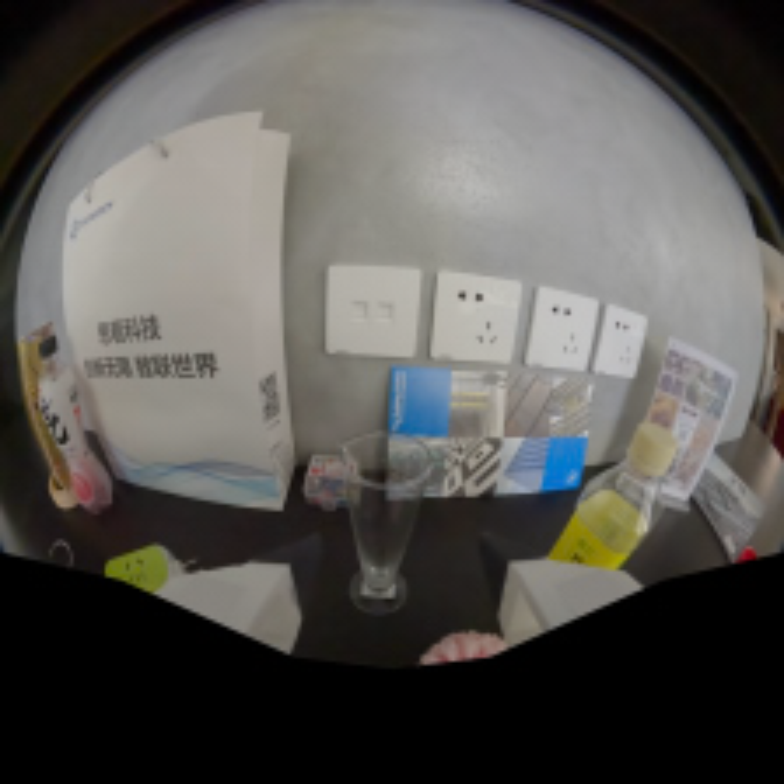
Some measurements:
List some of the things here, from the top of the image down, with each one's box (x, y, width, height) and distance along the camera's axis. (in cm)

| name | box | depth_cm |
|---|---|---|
| white wall socket | [326, 266, 94, 91] | 27.8 |
| white wall socket | [430, 273, 92, 91] | 27.9 |
| white wall socket | [525, 287, 73, 84] | 28.2 |
| white wall socket | [592, 304, 56, 74] | 28.8 |
| blue brochure | [388, 368, 204, 129] | 31.2 |
| yellow liquid bottle | [550, 424, 126, 146] | 12.7 |
| clear glass vase | [343, 430, 91, 186] | 16.7 |

